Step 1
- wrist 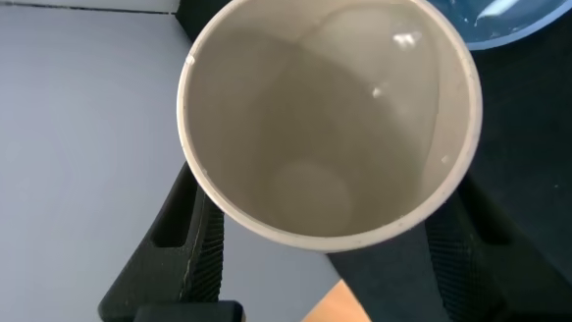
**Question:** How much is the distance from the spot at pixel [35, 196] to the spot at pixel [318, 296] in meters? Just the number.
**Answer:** 0.269

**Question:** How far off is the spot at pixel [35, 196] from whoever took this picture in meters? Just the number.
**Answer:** 0.249

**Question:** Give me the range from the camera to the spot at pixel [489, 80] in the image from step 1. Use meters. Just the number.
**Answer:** 0.209

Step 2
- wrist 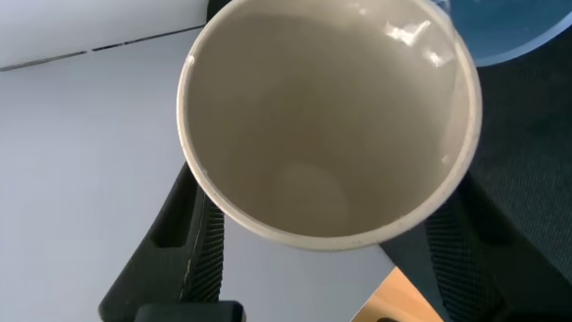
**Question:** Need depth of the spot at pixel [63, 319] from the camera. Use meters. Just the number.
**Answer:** 0.254

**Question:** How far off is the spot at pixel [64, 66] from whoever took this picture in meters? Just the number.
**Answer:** 0.348

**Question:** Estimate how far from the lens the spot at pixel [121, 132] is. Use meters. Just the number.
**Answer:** 0.335

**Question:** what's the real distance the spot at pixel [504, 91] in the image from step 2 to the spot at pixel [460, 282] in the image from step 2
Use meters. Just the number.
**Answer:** 0.171

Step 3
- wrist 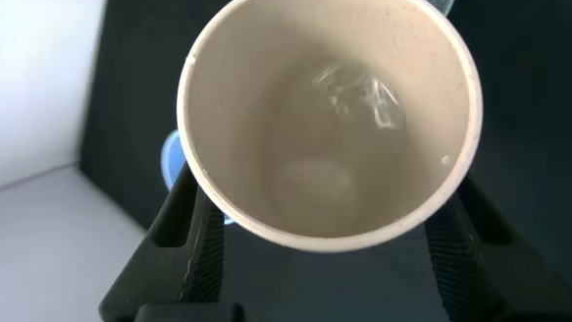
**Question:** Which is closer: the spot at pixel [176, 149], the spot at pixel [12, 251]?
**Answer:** spot at pixel [176, 149]

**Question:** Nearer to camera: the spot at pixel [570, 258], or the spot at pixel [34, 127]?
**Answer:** spot at pixel [570, 258]

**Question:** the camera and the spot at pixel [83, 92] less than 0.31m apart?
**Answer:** no

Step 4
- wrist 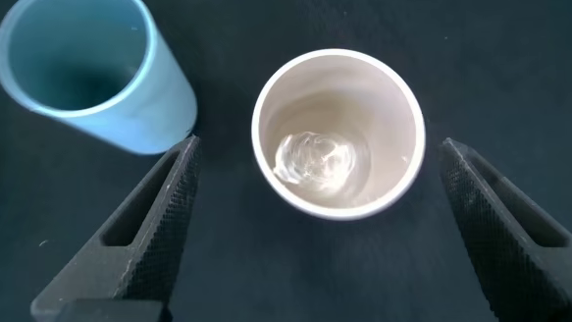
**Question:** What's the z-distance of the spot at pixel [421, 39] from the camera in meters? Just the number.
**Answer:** 0.261

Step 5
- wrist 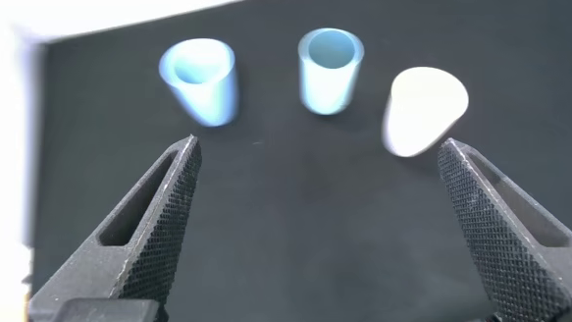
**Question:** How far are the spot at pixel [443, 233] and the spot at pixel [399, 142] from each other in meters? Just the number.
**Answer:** 0.122

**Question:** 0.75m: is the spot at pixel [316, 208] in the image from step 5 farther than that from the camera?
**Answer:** no

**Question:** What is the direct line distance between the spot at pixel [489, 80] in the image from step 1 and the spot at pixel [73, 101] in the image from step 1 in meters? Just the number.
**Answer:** 0.347

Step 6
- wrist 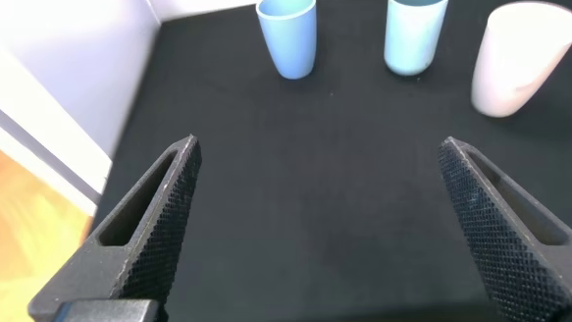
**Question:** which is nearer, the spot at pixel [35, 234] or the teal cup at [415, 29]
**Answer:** teal cup at [415, 29]

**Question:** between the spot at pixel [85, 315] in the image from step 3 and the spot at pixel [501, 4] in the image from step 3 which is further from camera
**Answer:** spot at pixel [85, 315] in the image from step 3

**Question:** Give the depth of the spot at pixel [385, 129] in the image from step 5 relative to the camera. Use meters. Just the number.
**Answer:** 0.420

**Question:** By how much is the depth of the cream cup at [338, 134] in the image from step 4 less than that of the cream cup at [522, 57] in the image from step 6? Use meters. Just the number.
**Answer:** 0.082

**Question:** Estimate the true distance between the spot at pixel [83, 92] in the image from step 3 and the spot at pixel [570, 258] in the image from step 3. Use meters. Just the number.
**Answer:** 0.553

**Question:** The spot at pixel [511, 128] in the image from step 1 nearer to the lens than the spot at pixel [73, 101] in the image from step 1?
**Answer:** yes

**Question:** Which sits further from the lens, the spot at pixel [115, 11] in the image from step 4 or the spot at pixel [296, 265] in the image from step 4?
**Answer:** spot at pixel [296, 265] in the image from step 4

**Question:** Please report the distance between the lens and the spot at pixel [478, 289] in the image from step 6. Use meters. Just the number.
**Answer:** 0.260

